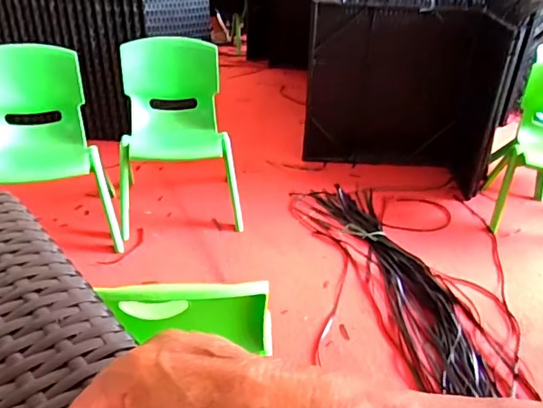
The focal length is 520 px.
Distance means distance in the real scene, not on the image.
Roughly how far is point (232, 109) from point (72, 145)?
116.6cm

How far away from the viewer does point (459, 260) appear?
154.2cm

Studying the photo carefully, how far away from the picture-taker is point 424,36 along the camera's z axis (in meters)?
1.815

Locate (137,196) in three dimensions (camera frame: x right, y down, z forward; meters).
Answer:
(-0.464, -0.024, 1.833)

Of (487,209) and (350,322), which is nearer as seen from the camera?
(350,322)

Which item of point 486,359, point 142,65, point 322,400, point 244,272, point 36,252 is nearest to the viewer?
point 322,400

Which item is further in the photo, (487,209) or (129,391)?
(487,209)

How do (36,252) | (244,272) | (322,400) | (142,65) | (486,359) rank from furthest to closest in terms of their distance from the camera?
(142,65) → (244,272) → (486,359) → (36,252) → (322,400)

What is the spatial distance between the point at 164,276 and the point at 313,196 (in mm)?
617

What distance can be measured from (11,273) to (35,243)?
0.122ft

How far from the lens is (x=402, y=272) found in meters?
1.449

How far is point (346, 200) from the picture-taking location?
5.798 feet

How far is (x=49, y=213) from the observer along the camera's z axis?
65.30 inches

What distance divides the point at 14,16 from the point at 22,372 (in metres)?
2.003

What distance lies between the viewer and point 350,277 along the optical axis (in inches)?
56.36

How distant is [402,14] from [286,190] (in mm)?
731

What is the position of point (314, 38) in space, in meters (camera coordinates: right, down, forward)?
(0.151, -0.573, 1.806)

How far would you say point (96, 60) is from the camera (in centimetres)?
202.7

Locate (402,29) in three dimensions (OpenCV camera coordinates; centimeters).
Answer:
(47.1, -62.4, 184.2)

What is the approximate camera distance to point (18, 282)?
0.361 meters

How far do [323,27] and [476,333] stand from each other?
114.5cm

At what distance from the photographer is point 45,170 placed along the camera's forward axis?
141.1 cm

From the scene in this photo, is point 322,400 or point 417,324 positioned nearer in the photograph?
point 322,400
